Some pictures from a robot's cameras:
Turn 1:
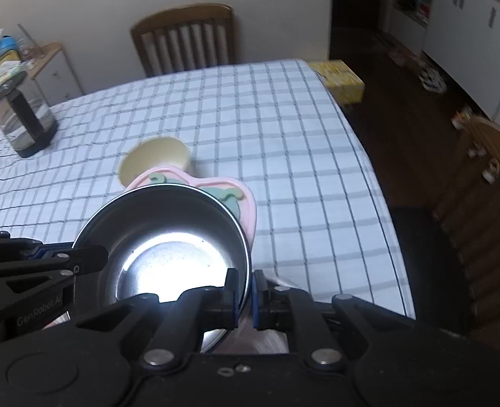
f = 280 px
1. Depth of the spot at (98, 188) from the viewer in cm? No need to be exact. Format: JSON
{"value_cm": 45}
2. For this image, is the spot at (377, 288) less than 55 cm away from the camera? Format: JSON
{"value": true}
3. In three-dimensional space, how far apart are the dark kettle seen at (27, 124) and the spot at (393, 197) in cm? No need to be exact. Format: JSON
{"value_cm": 145}
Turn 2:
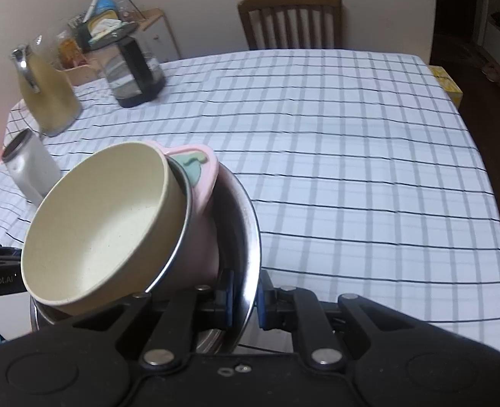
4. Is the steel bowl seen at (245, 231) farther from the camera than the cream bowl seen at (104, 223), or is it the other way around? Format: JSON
{"value": "cream bowl"}
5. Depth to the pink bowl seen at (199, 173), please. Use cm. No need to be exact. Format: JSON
{"value_cm": 15}
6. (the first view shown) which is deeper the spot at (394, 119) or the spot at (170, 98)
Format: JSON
{"value": "spot at (394, 119)"}
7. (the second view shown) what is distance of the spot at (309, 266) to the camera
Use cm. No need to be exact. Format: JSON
{"value_cm": 32}
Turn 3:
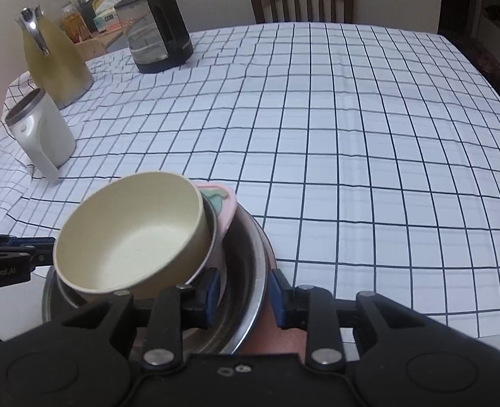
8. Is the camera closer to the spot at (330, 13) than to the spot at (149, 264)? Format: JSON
{"value": false}
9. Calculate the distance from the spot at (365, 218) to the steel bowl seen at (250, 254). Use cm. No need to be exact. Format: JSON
{"value_cm": 15}
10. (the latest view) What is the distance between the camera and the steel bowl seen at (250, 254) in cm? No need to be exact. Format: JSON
{"value_cm": 20}
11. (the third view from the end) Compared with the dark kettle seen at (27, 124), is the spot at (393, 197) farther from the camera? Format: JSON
{"value": true}
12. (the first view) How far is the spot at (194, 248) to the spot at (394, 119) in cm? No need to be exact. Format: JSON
{"value_cm": 183}
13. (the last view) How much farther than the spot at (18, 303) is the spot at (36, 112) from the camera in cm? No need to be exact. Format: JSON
{"value_cm": 6}
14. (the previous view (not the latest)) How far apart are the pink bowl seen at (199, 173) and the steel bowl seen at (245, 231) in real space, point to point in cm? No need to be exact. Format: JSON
{"value_cm": 4}
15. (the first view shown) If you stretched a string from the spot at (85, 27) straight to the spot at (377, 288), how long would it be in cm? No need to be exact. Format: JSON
{"value_cm": 146}
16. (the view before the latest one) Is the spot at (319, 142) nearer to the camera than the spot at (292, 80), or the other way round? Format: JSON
{"value": "spot at (319, 142)"}
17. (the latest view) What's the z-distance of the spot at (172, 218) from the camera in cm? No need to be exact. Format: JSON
{"value_cm": 20}
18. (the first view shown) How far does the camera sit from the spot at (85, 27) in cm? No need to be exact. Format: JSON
{"value_cm": 97}
